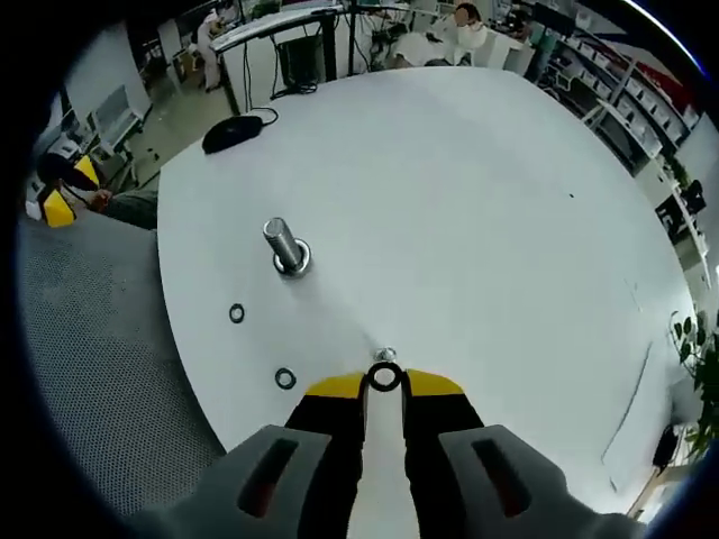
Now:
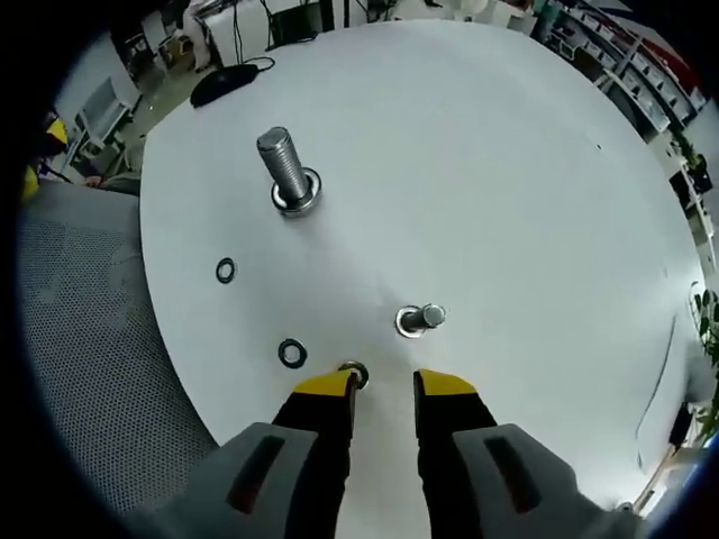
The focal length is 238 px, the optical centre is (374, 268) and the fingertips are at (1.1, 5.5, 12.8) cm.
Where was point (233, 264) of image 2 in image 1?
[243, 309]
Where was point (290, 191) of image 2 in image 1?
[287, 261]
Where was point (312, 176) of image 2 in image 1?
[304, 248]
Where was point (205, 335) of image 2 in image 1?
[218, 360]
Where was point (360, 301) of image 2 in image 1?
[345, 342]
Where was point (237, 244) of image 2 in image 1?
[244, 293]
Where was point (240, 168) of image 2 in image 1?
[247, 227]
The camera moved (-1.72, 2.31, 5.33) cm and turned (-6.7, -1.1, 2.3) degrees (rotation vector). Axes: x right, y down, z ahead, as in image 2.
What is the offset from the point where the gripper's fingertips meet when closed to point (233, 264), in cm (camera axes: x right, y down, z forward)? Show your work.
Match in image 1: (243, 309)
Lens distortion: too large to triangulate
Depth by eye ≈ 15.2 cm
Right of the camera ≈ -10.3 cm
Down from the camera ≈ -0.3 cm
Offset = (right, down, depth) - fingertips = (-10.3, -0.3, 15.2) - (1.1, 5.5, 12.8) = (-11.4, -5.8, 2.4) cm
Between the fingers? no
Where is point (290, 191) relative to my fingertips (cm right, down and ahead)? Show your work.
Match in image 1: (287, 261)
Lens distortion: too large to triangulate
Depth by eye ≈ 13.8 cm
Right of the camera ≈ -5.3 cm
Down from the camera ≈ -4.9 cm
Offset = (right, down, depth) - fingertips = (-5.3, -4.9, 13.8) - (1.1, 5.5, 12.8) = (-6.4, -10.4, 1.0) cm
Between the fingers? no
